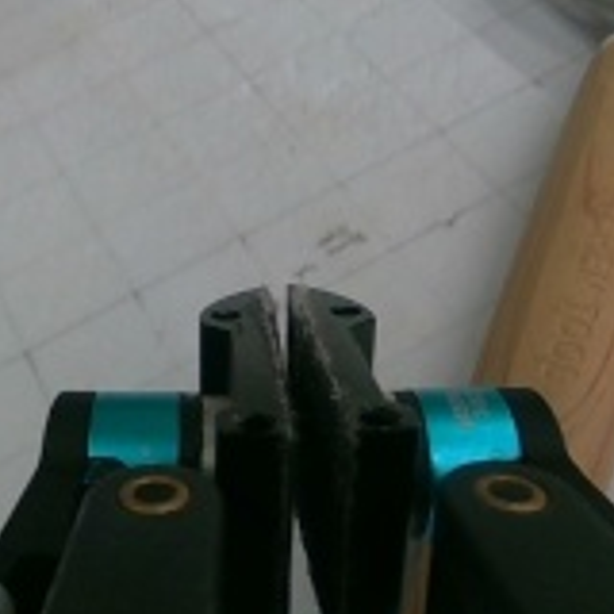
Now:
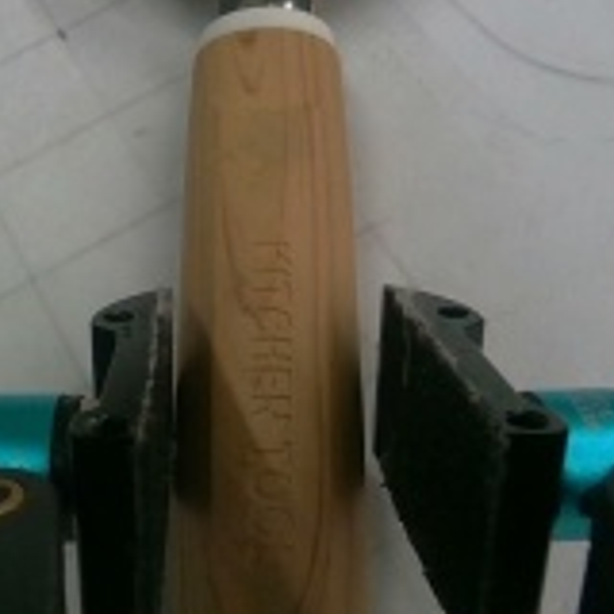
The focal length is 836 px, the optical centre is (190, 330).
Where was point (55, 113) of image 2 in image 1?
[549, 138]
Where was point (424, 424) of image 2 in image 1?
on the gripper
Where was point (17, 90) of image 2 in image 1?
[509, 123]
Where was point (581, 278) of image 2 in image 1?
out of view
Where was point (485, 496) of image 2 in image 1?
on the gripper
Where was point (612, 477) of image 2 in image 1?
on the gripper
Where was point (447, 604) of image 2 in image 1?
on the gripper
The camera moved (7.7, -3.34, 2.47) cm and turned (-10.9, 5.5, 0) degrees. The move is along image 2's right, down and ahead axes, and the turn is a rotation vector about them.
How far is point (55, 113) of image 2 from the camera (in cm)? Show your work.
Match in image 1: (549, 138)
Lens distortion: small
Without the rotation = (549, 138) rotated by (10.9, -5.5, 0) degrees = (477, -29)
Shift in x = 477 - 55 = 422 px
Pixels from centre = 477 - 190 = 287 px
Depth = (focal length * move right - pixels from centre * move ahead) / shift = (836 * 7.7 - 287 * 2.47) / 422 = (6437.2 - 708.89) / 422 = 5728.31 / 422 = 13.6 cm
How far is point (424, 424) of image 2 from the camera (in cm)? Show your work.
Match in image 1: it moves with the camera, so can't triangulate
Depth: about 8.1 cm
